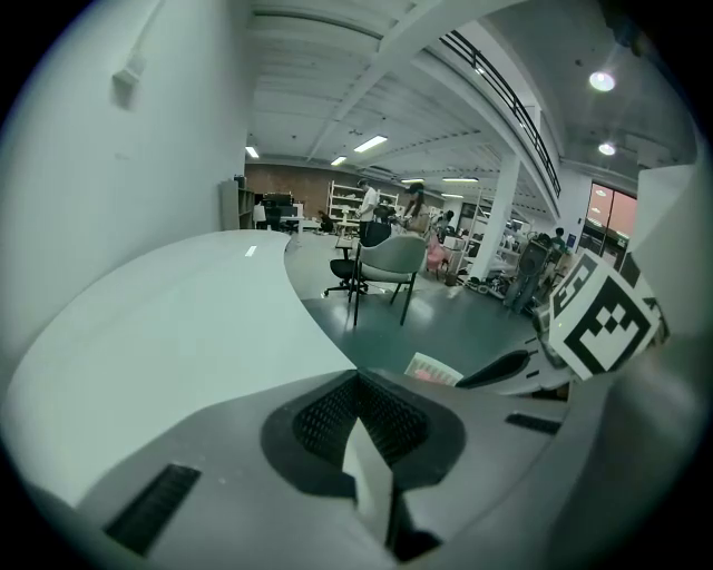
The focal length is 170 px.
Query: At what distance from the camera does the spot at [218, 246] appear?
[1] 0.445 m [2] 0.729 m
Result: 1
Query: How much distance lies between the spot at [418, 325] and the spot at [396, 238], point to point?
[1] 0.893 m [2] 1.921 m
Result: 1
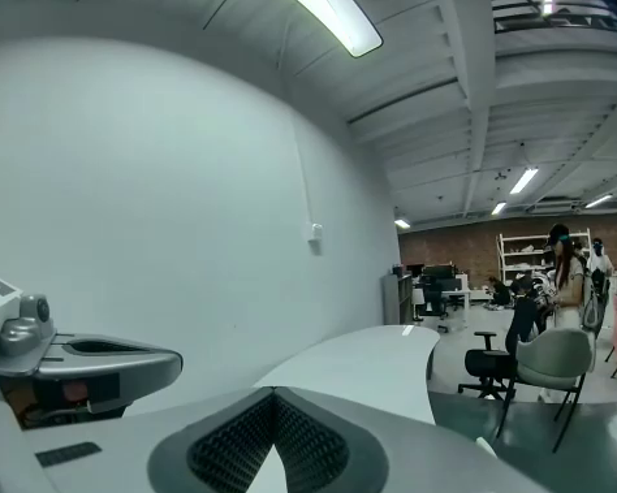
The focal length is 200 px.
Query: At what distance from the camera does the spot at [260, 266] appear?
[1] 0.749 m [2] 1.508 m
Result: 1
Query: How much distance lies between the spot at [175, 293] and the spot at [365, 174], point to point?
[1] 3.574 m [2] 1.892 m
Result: 2
